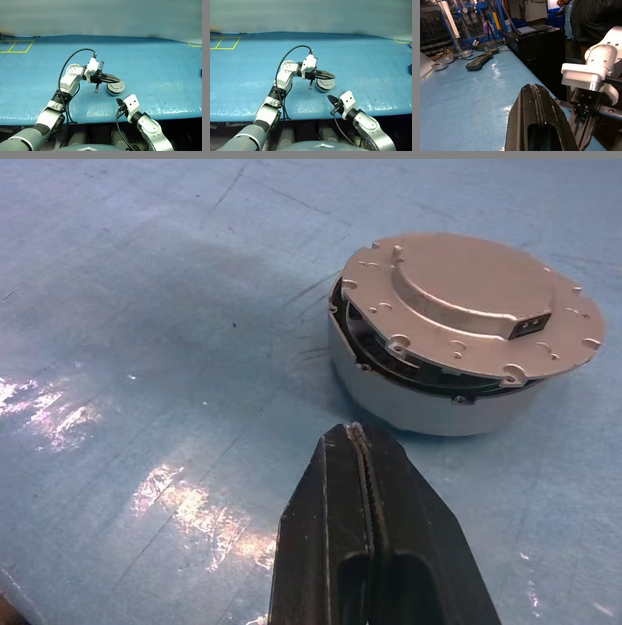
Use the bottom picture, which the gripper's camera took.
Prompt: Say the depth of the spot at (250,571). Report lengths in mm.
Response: around 129 millimeters

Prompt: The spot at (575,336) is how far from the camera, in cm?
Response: around 12.7 centimeters

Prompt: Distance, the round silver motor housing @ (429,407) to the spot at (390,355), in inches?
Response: around 0.9 inches

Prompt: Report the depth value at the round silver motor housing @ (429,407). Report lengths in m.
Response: around 0.134 meters

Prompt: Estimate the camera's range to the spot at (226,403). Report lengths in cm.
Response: around 16.8 centimeters

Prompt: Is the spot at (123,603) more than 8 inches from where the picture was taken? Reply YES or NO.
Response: NO

